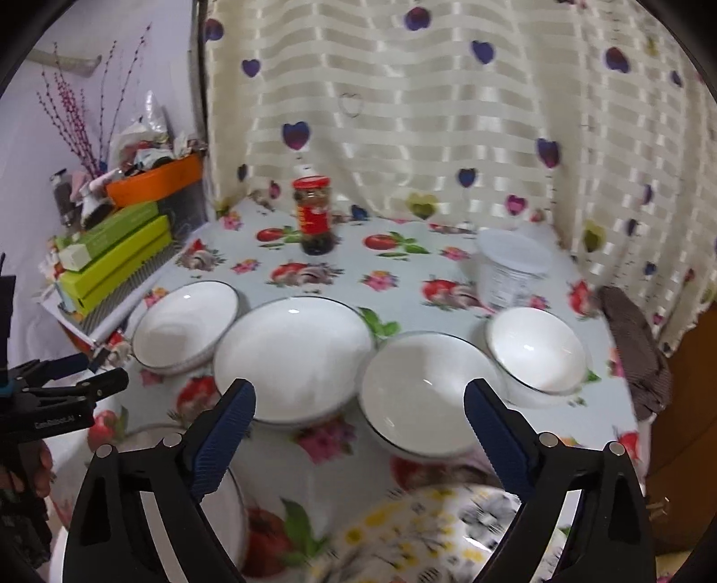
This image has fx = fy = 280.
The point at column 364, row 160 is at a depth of 502 mm.
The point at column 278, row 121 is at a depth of 469 mm.
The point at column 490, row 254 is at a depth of 307 mm.
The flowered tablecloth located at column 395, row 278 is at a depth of 419 mm.
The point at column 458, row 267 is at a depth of 443 mm.
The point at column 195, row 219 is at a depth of 656 mm.
